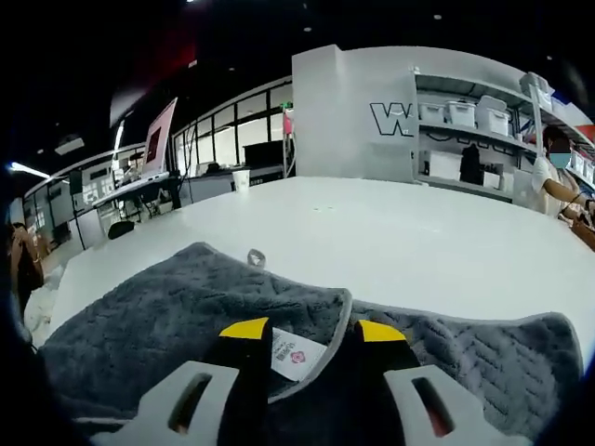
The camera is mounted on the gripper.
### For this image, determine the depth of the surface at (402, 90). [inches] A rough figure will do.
Approx. 71 inches.

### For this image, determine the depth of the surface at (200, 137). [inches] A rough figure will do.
Approx. 179 inches.

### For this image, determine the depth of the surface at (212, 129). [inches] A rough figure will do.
Approx. 168 inches.

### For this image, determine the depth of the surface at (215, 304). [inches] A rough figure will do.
Approx. 6 inches.

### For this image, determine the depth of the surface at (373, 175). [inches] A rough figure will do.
Approx. 92 inches.

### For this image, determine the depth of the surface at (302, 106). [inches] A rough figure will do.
Approx. 91 inches.

